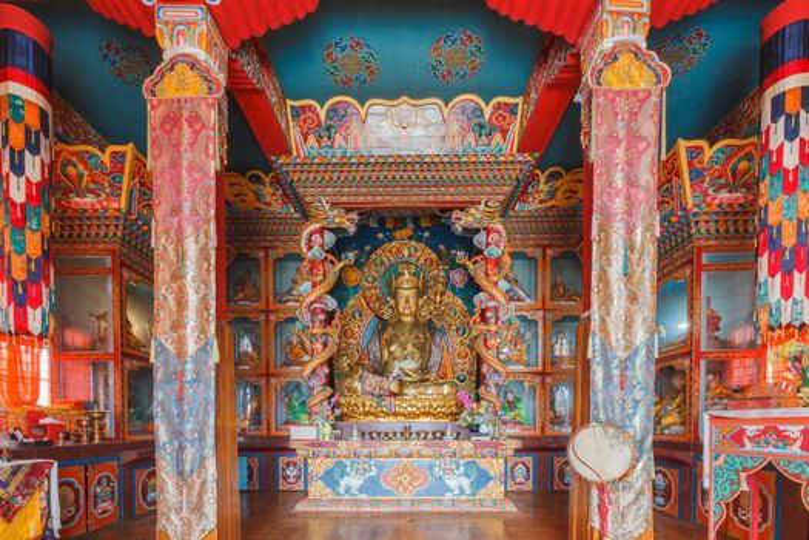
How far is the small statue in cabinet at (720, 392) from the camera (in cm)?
516.4
